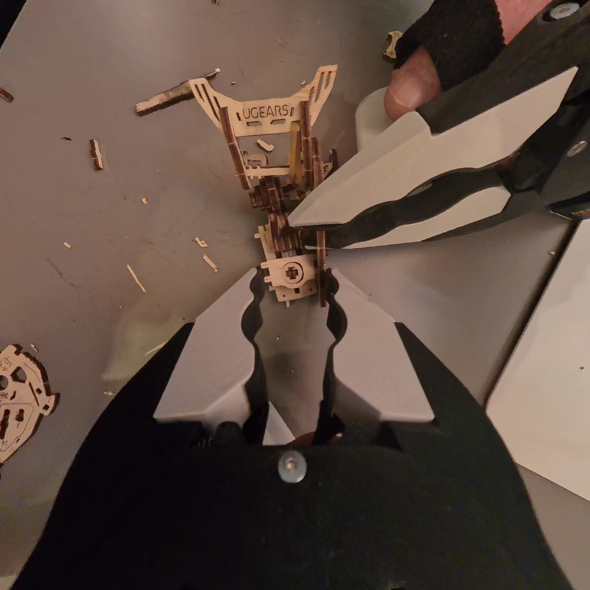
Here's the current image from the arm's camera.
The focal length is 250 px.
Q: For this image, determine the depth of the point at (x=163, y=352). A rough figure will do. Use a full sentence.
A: The point at (x=163, y=352) has a depth from the camera of 8 centimetres.
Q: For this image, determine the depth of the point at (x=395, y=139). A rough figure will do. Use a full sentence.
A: The point at (x=395, y=139) has a depth from the camera of 9 centimetres.
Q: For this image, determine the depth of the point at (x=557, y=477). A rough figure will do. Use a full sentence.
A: The point at (x=557, y=477) has a depth from the camera of 16 centimetres.
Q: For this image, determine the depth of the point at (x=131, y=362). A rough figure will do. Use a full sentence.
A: The point at (x=131, y=362) has a depth from the camera of 16 centimetres.
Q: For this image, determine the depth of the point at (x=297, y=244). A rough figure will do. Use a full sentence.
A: The point at (x=297, y=244) has a depth from the camera of 14 centimetres.
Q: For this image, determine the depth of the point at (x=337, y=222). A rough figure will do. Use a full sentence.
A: The point at (x=337, y=222) has a depth from the camera of 11 centimetres.
